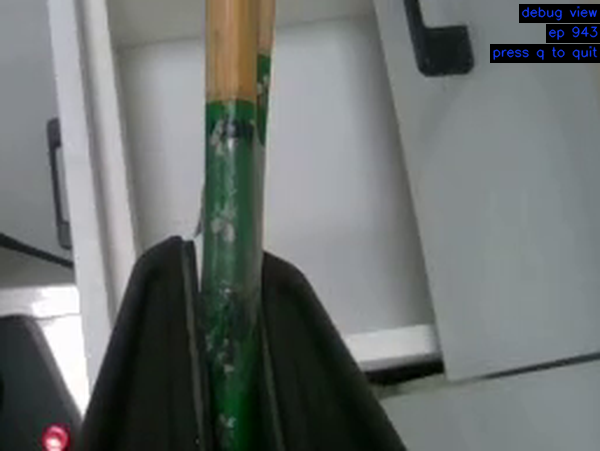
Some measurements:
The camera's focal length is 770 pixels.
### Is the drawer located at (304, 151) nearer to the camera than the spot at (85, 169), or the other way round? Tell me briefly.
Going with the spot at (85, 169).

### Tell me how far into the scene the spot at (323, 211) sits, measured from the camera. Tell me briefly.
Around 0.633 m.

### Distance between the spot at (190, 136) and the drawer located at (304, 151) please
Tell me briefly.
About 0.095 m apart.

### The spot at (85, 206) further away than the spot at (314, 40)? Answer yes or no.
No.

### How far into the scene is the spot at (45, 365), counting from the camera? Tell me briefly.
Depth: 0.719 m.

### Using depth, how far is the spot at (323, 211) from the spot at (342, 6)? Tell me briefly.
Straight line: 0.173 m.

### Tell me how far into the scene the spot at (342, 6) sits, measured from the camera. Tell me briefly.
About 0.663 m from the camera.

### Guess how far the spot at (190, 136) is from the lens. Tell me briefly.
Maybe 0.637 m.

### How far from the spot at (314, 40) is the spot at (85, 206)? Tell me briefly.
Around 0.293 m.

